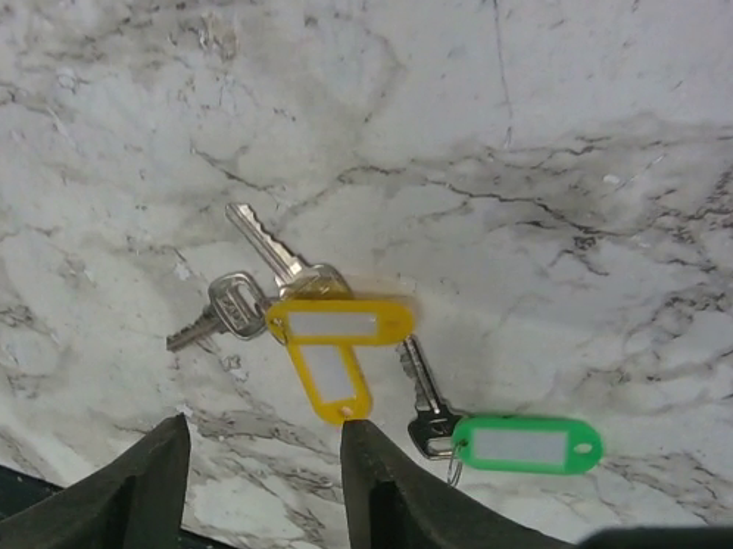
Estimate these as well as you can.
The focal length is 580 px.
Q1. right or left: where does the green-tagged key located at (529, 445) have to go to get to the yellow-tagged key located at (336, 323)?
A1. Left

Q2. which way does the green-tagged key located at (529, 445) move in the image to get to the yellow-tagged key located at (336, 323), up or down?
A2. Up

